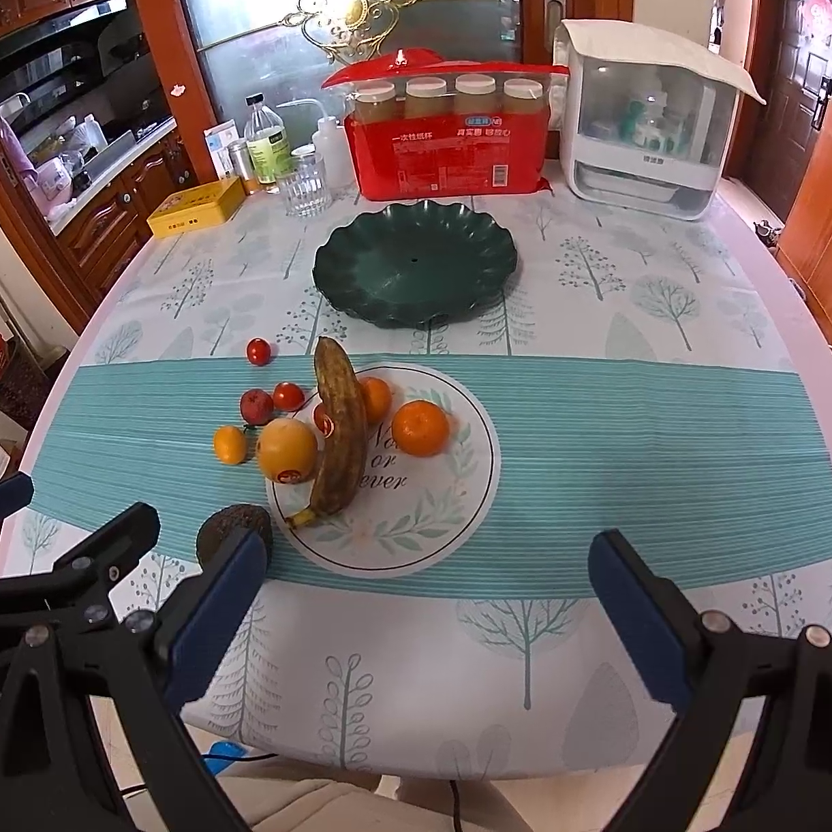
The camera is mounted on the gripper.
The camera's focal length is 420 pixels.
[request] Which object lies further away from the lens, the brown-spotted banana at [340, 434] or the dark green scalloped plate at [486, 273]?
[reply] I'd go with the dark green scalloped plate.
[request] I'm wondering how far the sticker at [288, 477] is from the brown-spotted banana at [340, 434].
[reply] approx 2.3 inches
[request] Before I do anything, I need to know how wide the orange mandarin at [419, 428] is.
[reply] Around 1.9 inches, I'd say.
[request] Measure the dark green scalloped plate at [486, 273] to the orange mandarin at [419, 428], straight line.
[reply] Around 8.9 inches.
